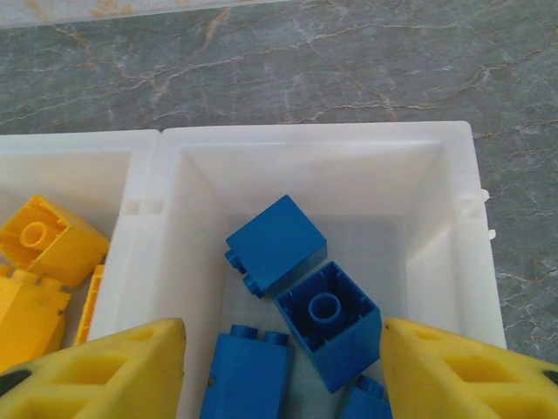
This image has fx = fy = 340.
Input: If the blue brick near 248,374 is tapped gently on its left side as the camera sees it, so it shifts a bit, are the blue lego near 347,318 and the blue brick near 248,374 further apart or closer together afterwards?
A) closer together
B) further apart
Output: A
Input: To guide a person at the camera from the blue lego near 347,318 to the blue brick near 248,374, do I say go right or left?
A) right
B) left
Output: B
